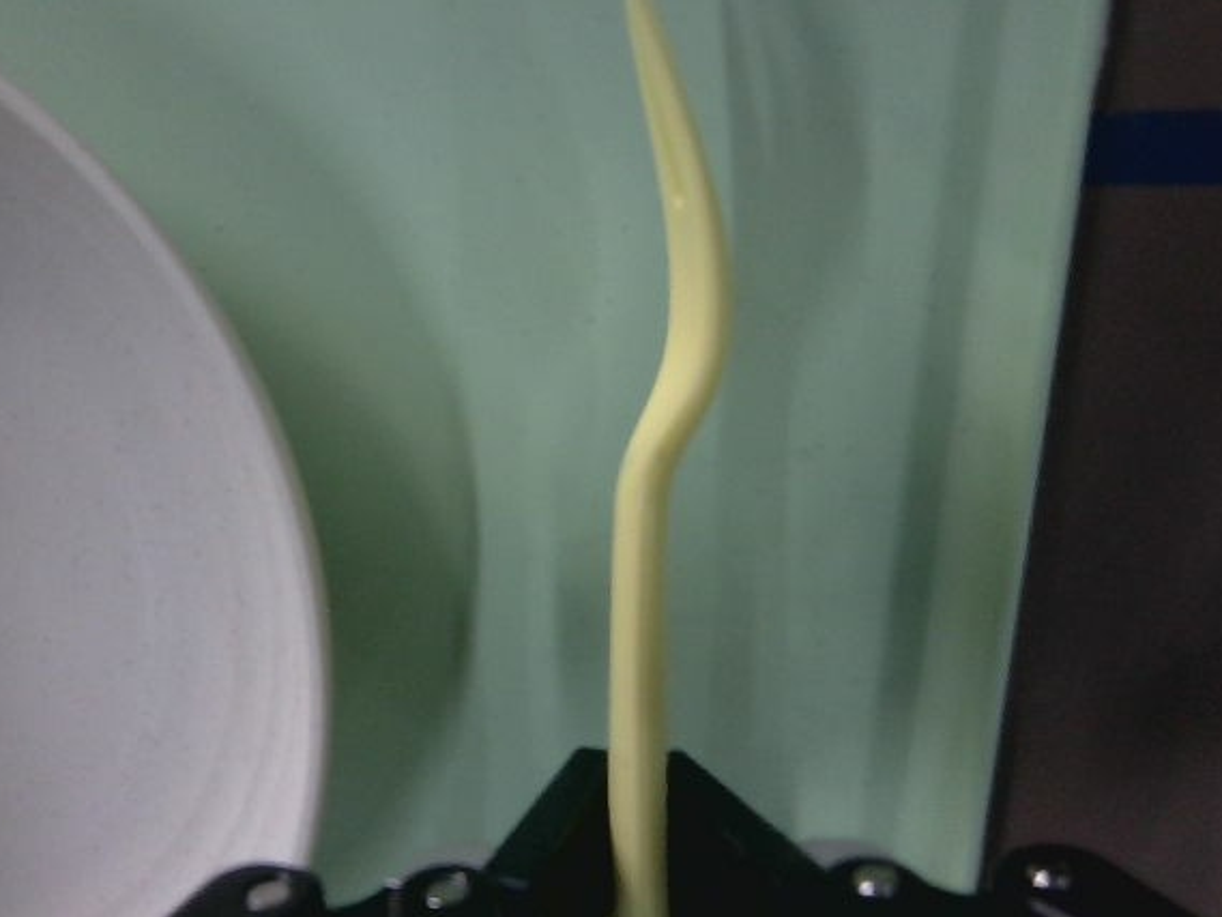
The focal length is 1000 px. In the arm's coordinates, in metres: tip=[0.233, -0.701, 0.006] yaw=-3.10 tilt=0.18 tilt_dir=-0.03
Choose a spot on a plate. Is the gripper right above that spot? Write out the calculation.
Plate: at (93, 653)
Where the gripper would land: (628, 802)
Error right in the picture ≈ -0.092 m
Error up in the picture ≈ 0.022 m
Picture right, in the arm's axes = (cos(yaw), sin(yaw)) = (cos(-3.10), sin(-3.10)) = (-0.999, -0.042)
Picture up, in the arm's axes = (-sin(yaw), cos(yaw)) = (0.042, -0.999)
Move = error right × picture right + error up × picture up = -0.092 × (-0.999, -0.042) + 0.022 × (0.042, -0.999) = (0.093, -0.018) m
New position = tip + move = (0.233, -0.701) + (0.093, -0.018) = (0.326, -0.719) m
Length of the move = √(0.093² + (-0.018)²) = 0.095 m
Lined up (within 0.02 m)? 0.095 ≥ 0.02, so no
